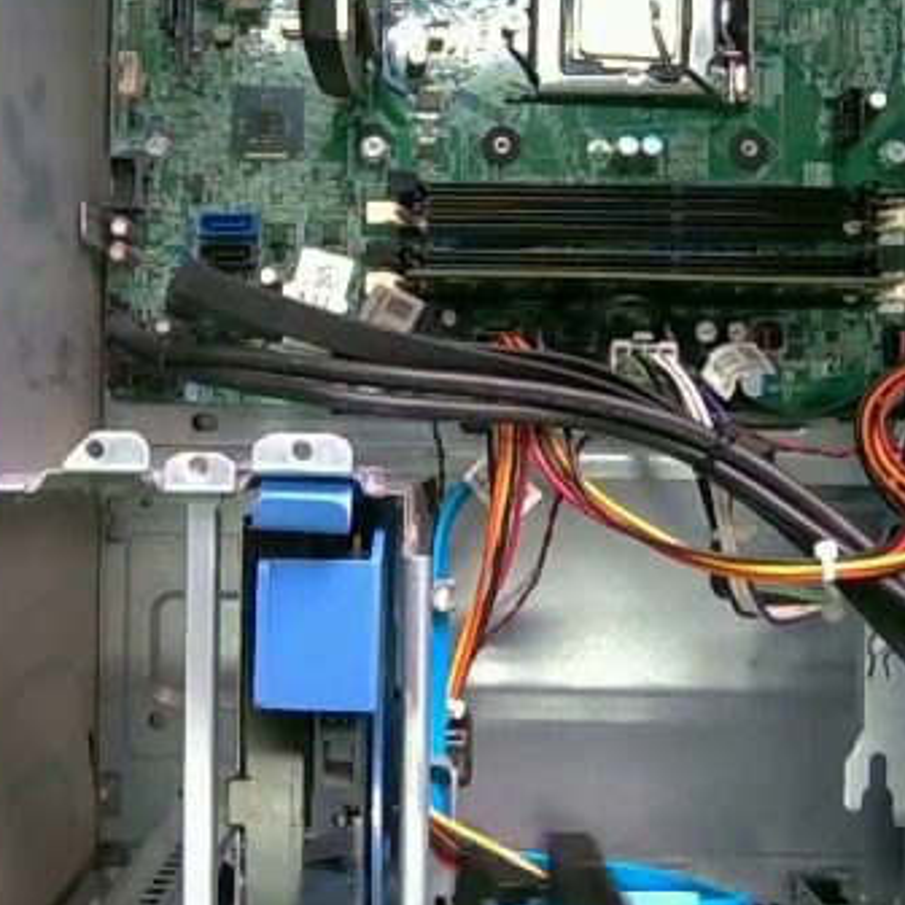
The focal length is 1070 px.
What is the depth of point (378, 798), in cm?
19.3
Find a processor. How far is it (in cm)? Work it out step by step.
Position in the image: (639, 14)
Endpoints: (570, 8), (688, 15)
Size in the image = sqrt((688 - 570)^2 + (15 - 8)^2) = 118 px
Real size: about 3.5 cm
Depth = focal length * real size / size in the image = 1070 * 3.5 / 118 = 31.7 cm
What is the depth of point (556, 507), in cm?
34.0
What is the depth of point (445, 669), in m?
0.265
